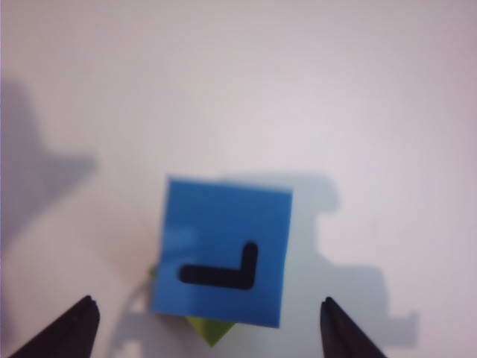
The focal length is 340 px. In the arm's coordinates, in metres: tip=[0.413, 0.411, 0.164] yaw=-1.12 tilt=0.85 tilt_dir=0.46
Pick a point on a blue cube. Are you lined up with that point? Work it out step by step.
Blue cube: at (226, 231)
Going straight down, the gripper lands at: (218, 304)
Offset right in the picture ≈ 0.002 m
Offset up in the picture ≈ 0.025 m
Picture right, in the arm's axes = (cos(yaw), sin(yaw)) = (cos(-1.12), sin(-1.12)) = (0.436, -0.900)
Picture up, in the arm's axes = (-sin(yaw), cos(yaw)) = (0.900, 0.436)
Move = offset right × picture right + offset up × picture up = 0.002 × (0.436, -0.900) + 0.025 × (0.900, 0.436) = (0.023, 0.009) m
Goal = tip + move = (0.413, 0.411) + (0.023, 0.009) = (0.436, 0.420) m
Distance to move = √(0.023² + 0.009²) = 0.025 m
Lined up (within 0.02 m)? 0.025 ≥ 0.02, so no
